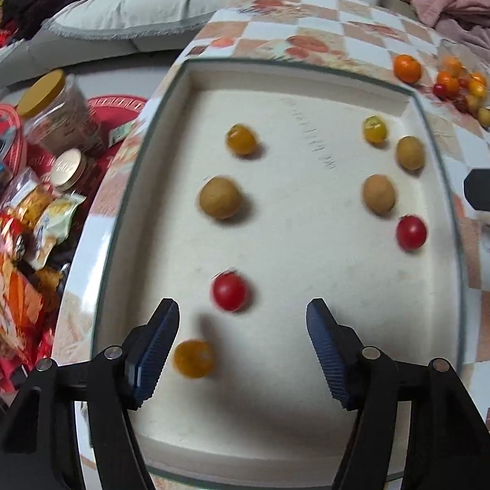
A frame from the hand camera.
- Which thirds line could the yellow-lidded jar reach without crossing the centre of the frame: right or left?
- Left.
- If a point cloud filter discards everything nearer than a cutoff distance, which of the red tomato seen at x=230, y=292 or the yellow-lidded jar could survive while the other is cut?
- The yellow-lidded jar.
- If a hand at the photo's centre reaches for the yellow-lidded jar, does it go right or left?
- Left.
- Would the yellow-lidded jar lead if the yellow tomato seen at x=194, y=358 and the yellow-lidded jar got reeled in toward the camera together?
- No.
